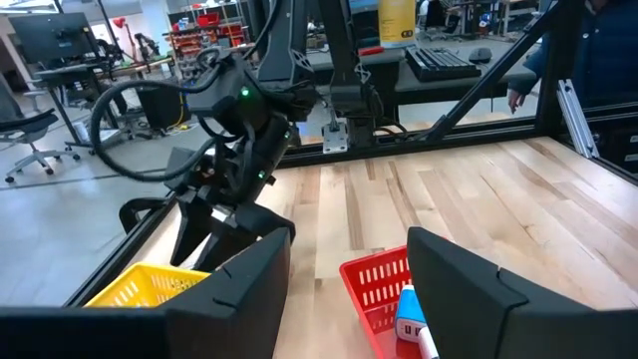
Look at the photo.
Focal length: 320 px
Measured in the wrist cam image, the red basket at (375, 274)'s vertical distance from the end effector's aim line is 13.3cm down.
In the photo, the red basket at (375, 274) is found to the right of the gripper.
